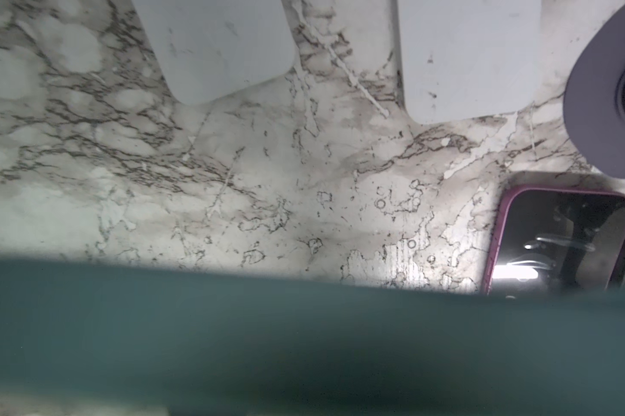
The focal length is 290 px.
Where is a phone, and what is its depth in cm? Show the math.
Location: (559, 234)
Edges: (492, 238), (620, 249)
Size in pixels = √((620 - 492)² + (249 - 238)²) = 128 px
Physical size ≈ 7.8 cm
Distance = focal length · physical size / size in pixels = 290 · 7.8 / 128 = 17.7 cm
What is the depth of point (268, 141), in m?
0.155
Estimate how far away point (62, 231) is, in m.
0.169
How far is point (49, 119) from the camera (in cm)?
15.1
